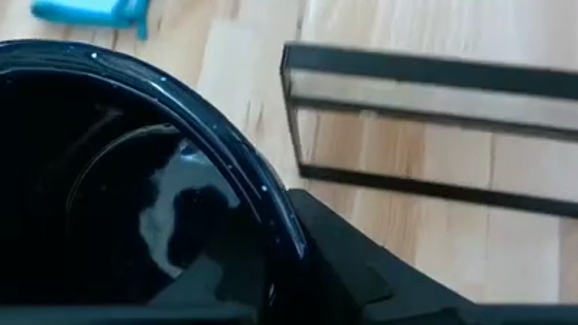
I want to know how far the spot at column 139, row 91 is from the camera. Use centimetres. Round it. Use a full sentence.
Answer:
The depth of the spot at column 139, row 91 is 8 centimetres.
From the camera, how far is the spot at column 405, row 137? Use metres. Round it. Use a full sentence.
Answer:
Looking through the camera, the spot at column 405, row 137 is about 0.35 metres away.
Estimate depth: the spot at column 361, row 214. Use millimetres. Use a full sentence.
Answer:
The range from the camera to the spot at column 361, row 214 is 338 millimetres.
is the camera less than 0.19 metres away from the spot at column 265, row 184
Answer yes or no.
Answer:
yes
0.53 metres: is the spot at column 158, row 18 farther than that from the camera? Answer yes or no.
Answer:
no
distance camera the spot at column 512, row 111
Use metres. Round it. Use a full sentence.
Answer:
From where the picture was taken, the spot at column 512, row 111 is about 0.20 metres away.
